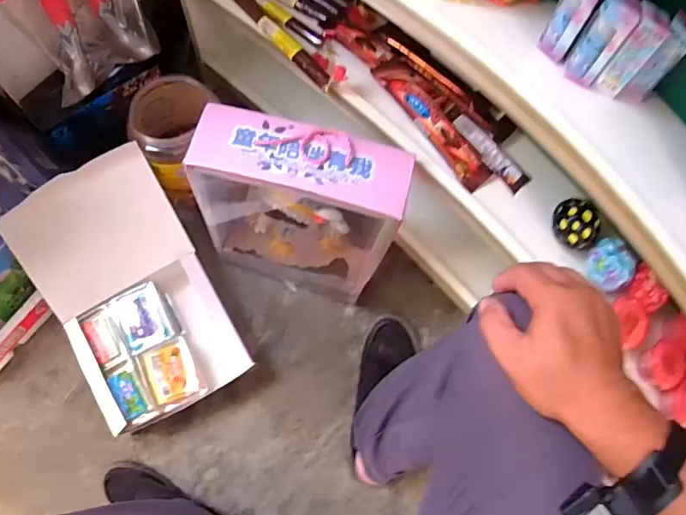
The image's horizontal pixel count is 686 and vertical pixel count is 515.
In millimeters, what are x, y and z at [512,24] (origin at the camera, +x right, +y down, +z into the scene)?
(166, -219, 447)

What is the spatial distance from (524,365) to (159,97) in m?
0.717

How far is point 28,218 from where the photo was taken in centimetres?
69.3

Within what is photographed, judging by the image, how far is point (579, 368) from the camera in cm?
32.8

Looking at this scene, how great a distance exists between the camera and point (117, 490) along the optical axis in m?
0.737

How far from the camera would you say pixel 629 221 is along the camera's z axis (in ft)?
1.345

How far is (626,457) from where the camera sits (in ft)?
0.969

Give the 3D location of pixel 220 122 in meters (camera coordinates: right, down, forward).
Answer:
(-0.137, -0.159, 0.588)

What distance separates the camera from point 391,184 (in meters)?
0.590

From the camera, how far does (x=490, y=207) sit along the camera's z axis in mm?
628

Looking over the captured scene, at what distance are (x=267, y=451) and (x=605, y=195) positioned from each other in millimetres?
648

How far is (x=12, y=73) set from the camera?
71.9 cm

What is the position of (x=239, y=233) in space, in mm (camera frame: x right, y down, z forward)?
(-164, -39, 835)

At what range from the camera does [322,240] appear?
2.559ft

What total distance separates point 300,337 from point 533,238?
431mm
